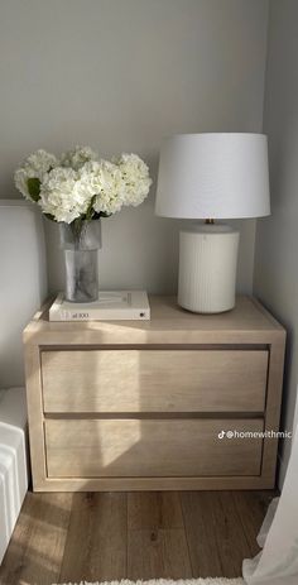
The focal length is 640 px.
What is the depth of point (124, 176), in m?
1.720
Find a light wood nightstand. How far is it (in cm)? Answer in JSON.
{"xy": [155, 401], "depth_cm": 176.1}
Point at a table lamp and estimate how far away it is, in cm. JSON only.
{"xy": [211, 199], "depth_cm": 166.1}
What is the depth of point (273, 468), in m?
1.816
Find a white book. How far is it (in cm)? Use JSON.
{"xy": [104, 307], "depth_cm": 179.4}
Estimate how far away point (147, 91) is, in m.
1.950
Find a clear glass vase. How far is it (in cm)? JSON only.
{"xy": [81, 259], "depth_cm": 182.3}
